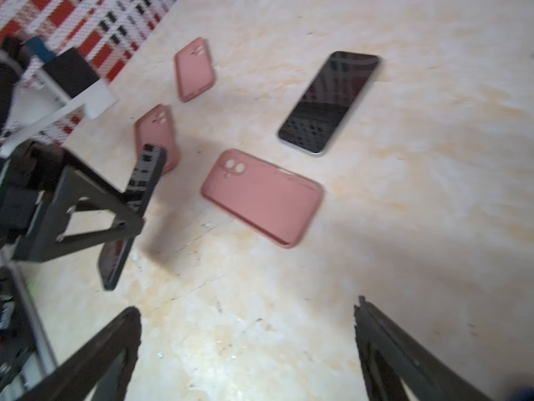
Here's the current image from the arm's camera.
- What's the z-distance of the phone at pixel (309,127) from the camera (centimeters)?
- Close to 27.9 cm.
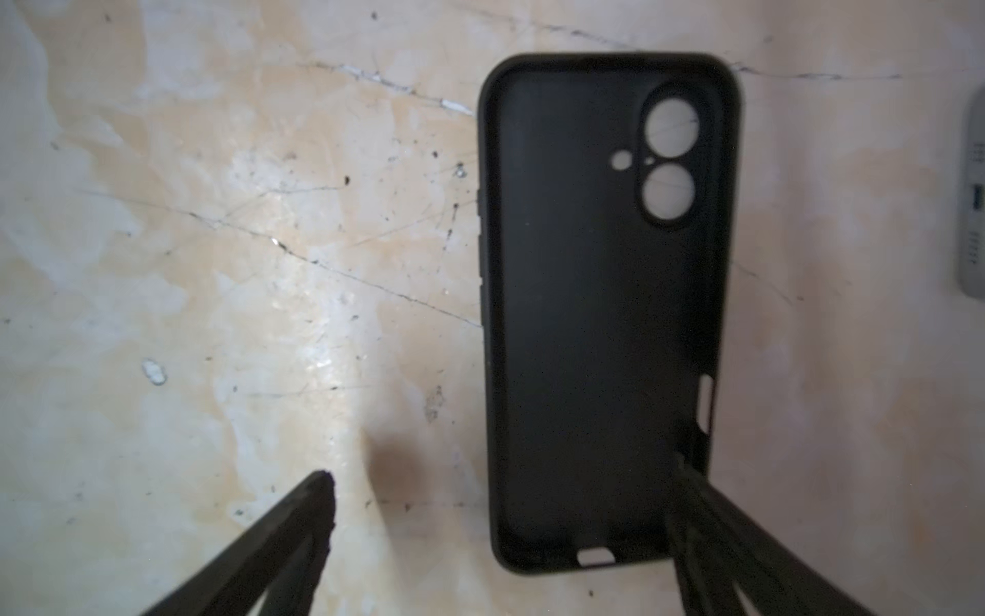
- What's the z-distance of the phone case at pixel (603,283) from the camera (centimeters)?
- Close to 11.0 cm.
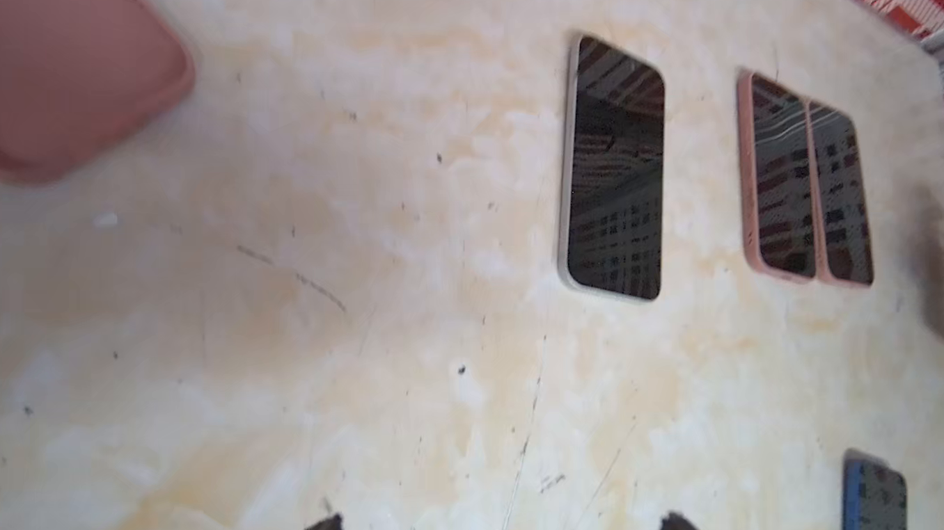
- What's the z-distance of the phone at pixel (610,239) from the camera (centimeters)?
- Close to 26.9 cm.
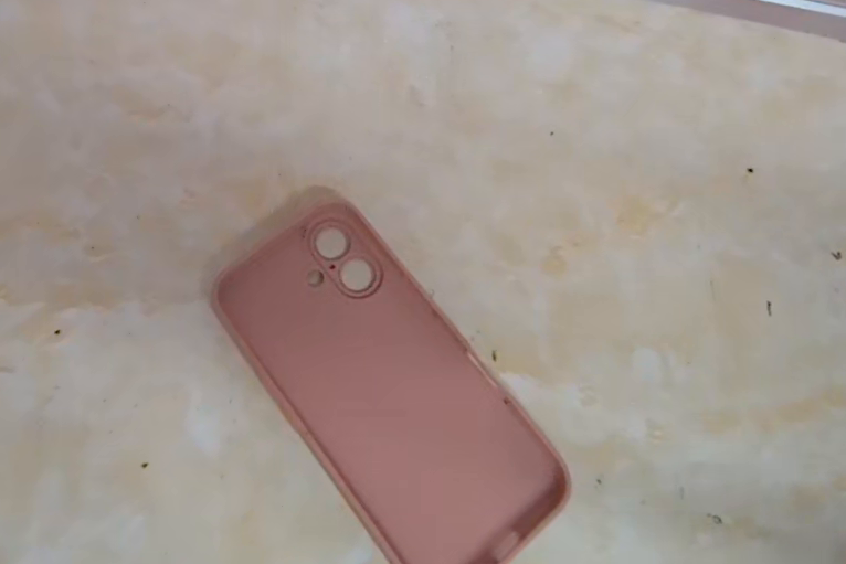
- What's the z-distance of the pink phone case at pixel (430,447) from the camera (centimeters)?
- Close to 29.1 cm.
